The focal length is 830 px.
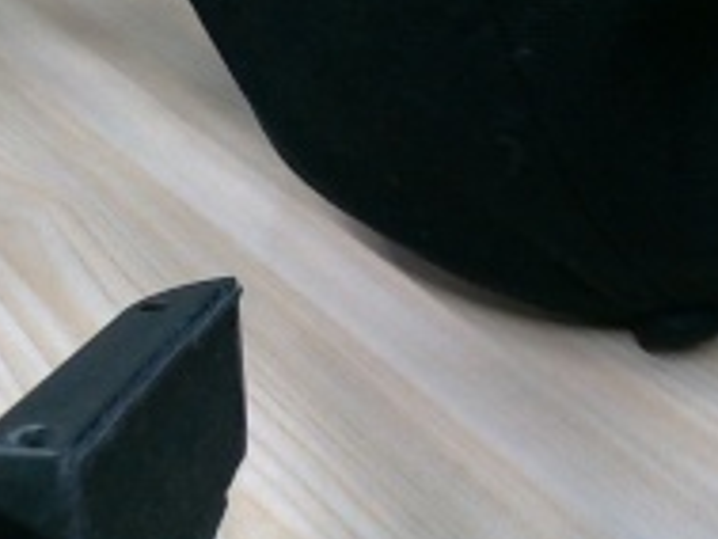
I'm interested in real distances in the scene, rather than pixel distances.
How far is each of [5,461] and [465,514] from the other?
0.298 feet

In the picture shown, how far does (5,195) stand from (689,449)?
0.18 metres

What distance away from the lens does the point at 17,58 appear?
27.9 cm

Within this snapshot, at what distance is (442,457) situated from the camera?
0.482 ft

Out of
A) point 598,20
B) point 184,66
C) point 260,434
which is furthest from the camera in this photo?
point 184,66

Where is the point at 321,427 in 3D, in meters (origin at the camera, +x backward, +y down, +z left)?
(-0.157, 0.029, 0.006)

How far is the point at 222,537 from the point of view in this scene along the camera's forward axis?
0.481 ft

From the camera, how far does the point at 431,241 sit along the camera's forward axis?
15.6 cm

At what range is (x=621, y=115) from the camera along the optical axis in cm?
12.1

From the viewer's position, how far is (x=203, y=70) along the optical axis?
253 millimetres

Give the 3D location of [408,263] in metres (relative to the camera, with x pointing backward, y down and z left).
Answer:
(-0.182, -0.001, -0.011)

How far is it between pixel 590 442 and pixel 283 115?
8.4cm

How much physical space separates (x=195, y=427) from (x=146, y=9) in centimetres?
23.5

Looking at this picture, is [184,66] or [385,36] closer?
[385,36]

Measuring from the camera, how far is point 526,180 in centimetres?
13.1

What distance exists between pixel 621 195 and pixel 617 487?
0.05m

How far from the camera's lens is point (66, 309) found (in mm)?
194

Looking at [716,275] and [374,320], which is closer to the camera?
[716,275]

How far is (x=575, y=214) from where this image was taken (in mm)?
132

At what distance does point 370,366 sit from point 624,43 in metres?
0.08

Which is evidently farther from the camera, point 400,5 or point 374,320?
point 374,320

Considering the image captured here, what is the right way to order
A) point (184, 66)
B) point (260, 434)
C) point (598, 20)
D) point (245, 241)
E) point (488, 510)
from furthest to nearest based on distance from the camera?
point (184, 66), point (245, 241), point (260, 434), point (488, 510), point (598, 20)

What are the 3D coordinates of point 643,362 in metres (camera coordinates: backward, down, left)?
(-0.150, 0.018, -0.054)
